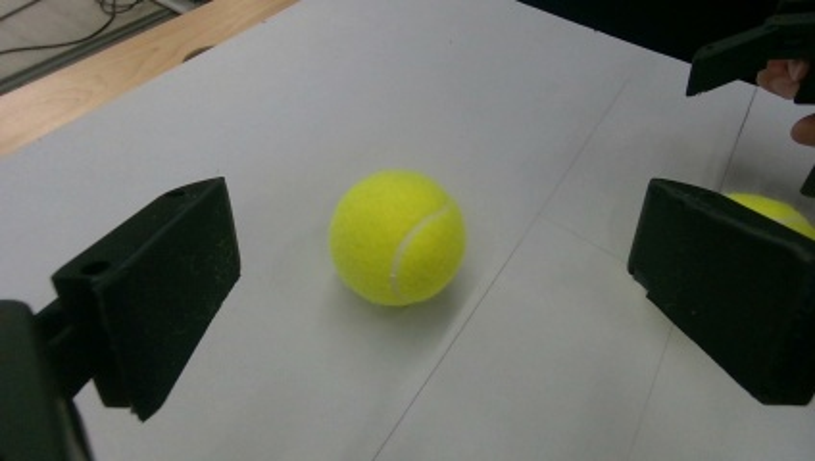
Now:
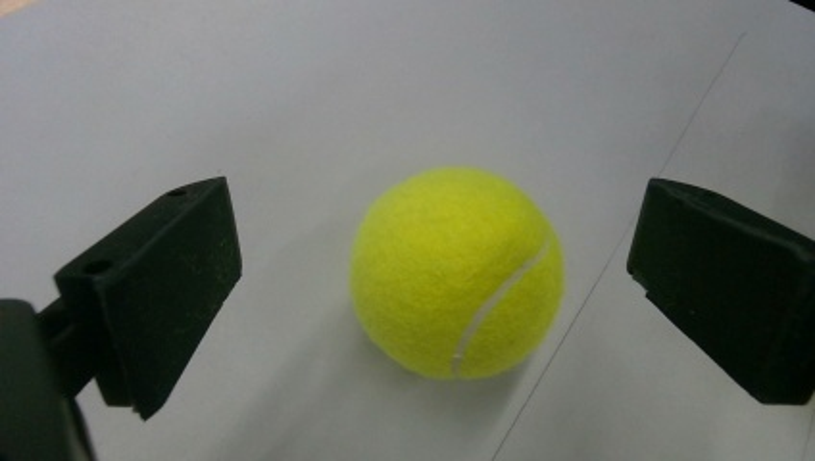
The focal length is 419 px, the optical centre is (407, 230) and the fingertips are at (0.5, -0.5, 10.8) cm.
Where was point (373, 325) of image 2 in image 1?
[343, 266]
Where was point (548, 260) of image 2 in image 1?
[447, 216]
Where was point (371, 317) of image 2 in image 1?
[341, 261]
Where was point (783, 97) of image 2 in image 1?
[658, 121]
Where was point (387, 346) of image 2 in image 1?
[352, 279]
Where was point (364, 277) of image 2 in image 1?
[336, 236]
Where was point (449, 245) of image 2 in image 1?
[382, 206]
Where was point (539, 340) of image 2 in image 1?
[449, 269]
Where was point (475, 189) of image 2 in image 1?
[399, 177]
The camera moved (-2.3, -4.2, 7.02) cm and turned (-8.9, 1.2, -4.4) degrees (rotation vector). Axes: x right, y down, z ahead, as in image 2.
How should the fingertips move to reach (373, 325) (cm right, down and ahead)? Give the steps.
In image 1: (343, 266)
Lens distortion: small
Without the rotation = (343, 266) rotated by (8.9, -1.2, 4.4) degrees = (334, 195)
Disparity in y = 195 - 325 = -130 px
Pixels from centre = 195 - 230 = -35 px
Depth = (focal length · move down - pixels from centre · move ahead) / disparity = (419 · (-4.2) - (-35) · 7.02) / (-130) = (-1759.8 - (-245.7)) / (-130) = -1514.1 / (-130) = 11.6 cm
Right of the camera = (x - centre x) · depth / focal length = (373 - 407) · 11.6 / 419 = -0.9 cm
Down from the camera = (y - centre y) · depth / focal length = (325 - 230) · 11.6 / 419 = 2.6 cm
From the fingertips = (right, down, depth) - fingertips = (-0.9, 2.6, 11.6) - (0.5, -0.5, 10.8) = (-1.4, 3.1, 0.8) cm
If I closed now, would that point be between the fingertips? no
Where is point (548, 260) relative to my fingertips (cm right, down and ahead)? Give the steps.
In image 1: (447, 216)
Lens distortion: small
Without the rotation = (447, 216) rotated by (8.9, -1.2, 4.4) degrees = (442, 153)
Disparity in y = 153 - 260 = -107 px
Pixels from centre = 153 - 230 = -77 px
Depth = (focal length · move down - pixels from centre · move ahead) / disparity = (419 · (-4.2) - (-77) · 7.02) / (-107) = (-1759.8 - (-540.54)) / (-107) = -1219.26 / (-107) = 11.4 cm
Right of the camera = (x - centre x) · depth / focal length = (548 - 407) · 11.4 / 419 = 3.8 cm
Down from the camera = (y - centre y) · depth / focal length = (260 - 230) · 11.4 / 419 = 0.8 cm
From the fingertips = (right, down, depth) - fingertips = (3.8, 0.8, 11.4) - (0.5, -0.5, 10.8) = (3.3, 1.3, 0.6) cm
If I closed now, would that point be between the fingertips? maybe
